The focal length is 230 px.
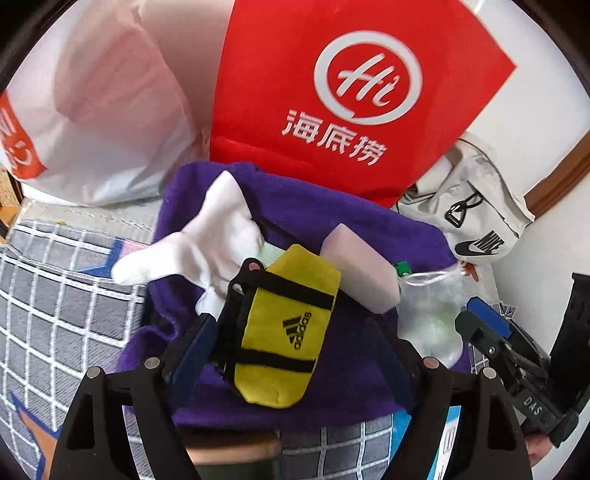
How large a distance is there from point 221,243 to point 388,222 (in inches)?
7.68

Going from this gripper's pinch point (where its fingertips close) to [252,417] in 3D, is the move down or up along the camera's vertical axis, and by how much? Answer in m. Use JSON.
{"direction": "down", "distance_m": 0.071}

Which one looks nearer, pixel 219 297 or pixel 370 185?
pixel 219 297

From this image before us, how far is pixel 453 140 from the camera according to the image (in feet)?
0.522

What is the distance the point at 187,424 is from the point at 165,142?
8.62 inches

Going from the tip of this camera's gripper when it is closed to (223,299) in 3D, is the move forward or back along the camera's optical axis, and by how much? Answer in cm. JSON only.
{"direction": "forward", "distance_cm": 2.2}

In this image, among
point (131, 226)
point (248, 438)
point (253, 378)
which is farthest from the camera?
point (131, 226)

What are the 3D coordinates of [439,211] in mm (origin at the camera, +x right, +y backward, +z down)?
(203, -258, -61)

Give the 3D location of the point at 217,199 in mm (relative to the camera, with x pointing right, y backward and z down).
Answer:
(-54, -155, -42)

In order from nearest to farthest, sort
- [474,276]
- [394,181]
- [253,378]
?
1. [253,378]
2. [394,181]
3. [474,276]

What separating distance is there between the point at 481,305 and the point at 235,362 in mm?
223

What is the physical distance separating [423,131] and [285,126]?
12.7 centimetres

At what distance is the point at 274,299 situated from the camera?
133 mm

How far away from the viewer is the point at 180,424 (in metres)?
0.100

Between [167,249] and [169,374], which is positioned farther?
[167,249]

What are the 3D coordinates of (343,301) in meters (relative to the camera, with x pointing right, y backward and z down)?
(0.051, -0.213, 0.043)

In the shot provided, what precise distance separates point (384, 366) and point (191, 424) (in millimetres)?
119

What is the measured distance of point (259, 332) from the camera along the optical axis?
12.9cm

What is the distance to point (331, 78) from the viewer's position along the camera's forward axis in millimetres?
129

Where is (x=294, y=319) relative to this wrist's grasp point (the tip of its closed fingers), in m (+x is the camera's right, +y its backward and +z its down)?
(0.002, -0.008, 0.004)

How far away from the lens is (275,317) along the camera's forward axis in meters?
0.133

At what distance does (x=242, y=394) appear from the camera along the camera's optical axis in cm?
12.1

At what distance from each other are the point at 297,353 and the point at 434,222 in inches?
10.17

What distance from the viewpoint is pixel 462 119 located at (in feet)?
0.439

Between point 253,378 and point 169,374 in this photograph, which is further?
point 253,378

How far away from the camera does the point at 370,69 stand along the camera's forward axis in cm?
11.7

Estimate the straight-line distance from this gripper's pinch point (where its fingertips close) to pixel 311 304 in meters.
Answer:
0.020
